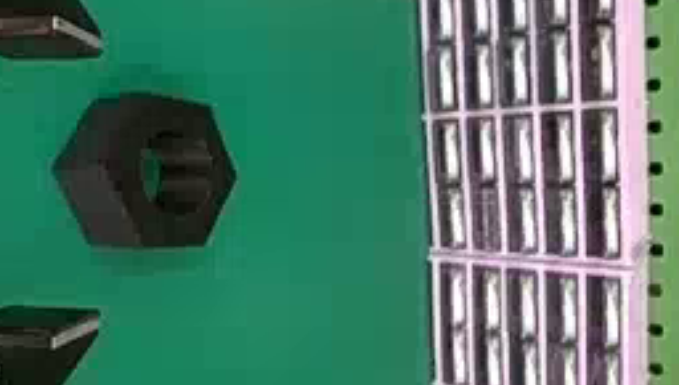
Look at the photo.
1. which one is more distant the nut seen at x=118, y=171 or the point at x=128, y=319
The point at x=128, y=319.
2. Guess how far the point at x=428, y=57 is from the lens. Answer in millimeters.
About 668 mm.
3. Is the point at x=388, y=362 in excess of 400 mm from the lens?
Yep.
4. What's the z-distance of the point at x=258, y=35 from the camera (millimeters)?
About 458 mm.
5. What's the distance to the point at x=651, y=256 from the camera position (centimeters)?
About 69.3 cm.
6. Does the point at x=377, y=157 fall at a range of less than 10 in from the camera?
Nope.
